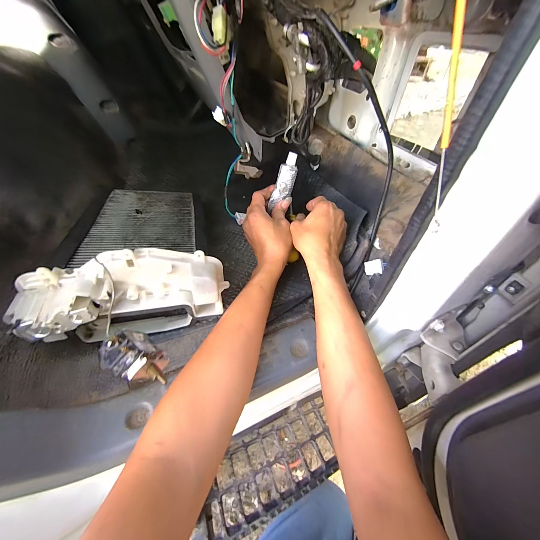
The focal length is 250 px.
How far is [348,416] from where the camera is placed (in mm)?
283

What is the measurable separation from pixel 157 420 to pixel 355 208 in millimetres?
455

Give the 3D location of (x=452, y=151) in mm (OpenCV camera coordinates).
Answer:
(139, -91, 187)

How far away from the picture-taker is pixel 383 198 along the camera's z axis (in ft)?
1.260

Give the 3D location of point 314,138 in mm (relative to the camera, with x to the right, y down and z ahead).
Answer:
(118, -342, 642)

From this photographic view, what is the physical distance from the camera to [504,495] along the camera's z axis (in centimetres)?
20.5

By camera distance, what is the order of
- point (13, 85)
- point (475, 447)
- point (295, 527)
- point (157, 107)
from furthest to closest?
point (157, 107), point (295, 527), point (13, 85), point (475, 447)

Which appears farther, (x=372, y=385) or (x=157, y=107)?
(x=157, y=107)

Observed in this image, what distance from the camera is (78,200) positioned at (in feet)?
1.647

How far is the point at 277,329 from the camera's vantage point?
39.8 centimetres

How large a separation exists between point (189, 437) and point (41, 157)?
21.04 inches

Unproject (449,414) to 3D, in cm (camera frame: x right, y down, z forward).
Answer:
(20.5, 16.5, 28.7)

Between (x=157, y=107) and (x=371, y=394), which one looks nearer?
(x=371, y=394)

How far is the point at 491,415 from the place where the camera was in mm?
226

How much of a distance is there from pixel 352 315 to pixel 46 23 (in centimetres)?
82.6

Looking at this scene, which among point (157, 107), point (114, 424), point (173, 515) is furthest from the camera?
point (157, 107)

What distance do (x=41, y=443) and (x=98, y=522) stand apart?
0.130 metres

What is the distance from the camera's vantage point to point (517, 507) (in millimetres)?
195

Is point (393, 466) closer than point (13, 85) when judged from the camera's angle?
Yes

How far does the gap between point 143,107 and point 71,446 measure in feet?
3.822

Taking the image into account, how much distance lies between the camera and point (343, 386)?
0.972 feet

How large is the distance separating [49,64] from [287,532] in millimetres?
1089

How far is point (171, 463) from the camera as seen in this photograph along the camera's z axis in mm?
222
